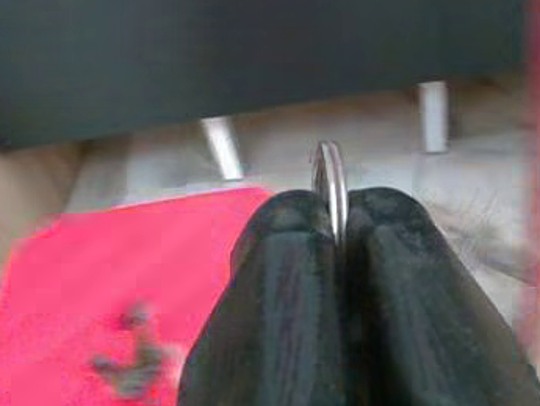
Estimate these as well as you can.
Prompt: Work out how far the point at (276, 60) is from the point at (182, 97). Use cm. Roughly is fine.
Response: Approx. 17 cm

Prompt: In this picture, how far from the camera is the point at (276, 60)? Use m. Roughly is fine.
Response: Approx. 1.00 m

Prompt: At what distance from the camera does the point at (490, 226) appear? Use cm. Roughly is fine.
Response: Approx. 105 cm

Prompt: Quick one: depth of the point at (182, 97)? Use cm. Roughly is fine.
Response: Approx. 106 cm

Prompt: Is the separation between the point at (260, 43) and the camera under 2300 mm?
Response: Yes

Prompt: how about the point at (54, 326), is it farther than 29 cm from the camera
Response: Yes

